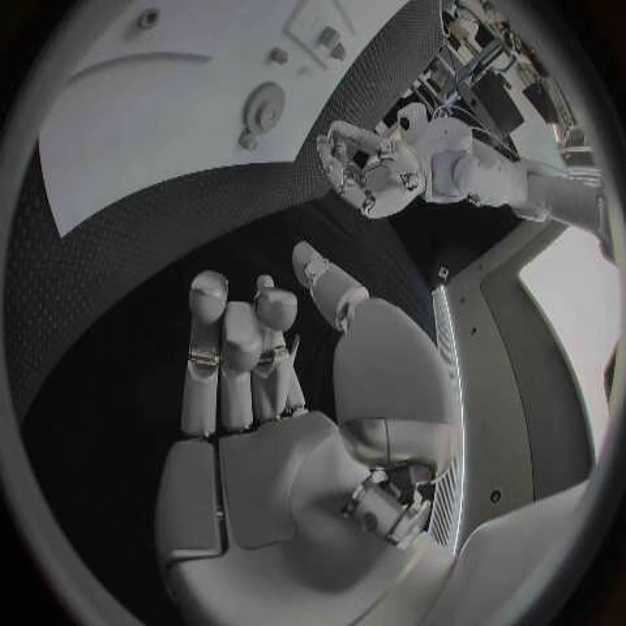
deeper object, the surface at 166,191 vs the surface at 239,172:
the surface at 239,172
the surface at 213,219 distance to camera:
256 mm
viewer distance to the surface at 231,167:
207 mm
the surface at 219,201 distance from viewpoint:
239 mm
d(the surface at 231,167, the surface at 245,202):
94 mm
